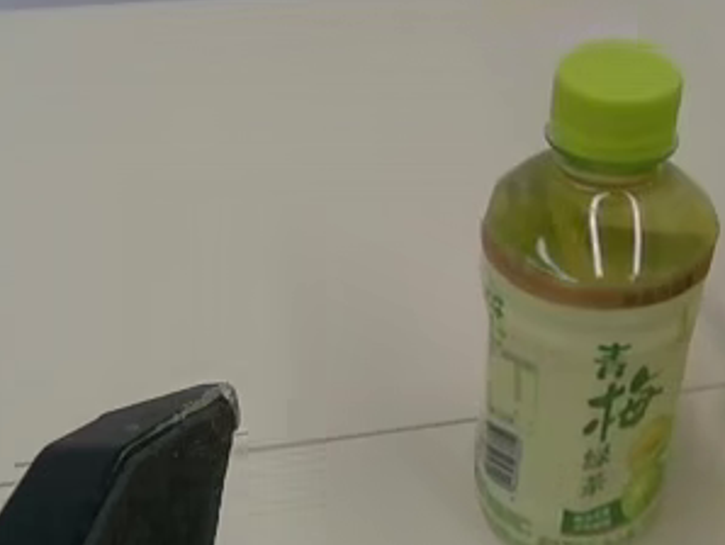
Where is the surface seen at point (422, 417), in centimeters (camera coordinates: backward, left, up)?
(-34.8, -2.3, -5.3)

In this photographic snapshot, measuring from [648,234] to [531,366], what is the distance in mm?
47

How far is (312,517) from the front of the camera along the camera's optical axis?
0.319 m

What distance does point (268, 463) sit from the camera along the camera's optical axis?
0.339 metres

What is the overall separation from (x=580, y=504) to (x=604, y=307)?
77mm

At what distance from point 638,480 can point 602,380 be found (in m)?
0.051

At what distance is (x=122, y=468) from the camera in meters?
0.076

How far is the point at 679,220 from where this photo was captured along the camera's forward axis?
0.734 feet

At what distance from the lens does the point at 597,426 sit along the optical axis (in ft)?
0.824

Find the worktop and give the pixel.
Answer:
(93, 173)

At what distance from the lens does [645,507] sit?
285 mm

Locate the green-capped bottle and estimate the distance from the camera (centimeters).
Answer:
(599, 322), 22.7 centimeters

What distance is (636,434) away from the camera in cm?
25.7

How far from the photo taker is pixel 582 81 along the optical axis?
21.4 cm

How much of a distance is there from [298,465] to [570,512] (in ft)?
0.341

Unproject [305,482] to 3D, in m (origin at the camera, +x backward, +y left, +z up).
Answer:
(-0.330, 0.019, -0.073)
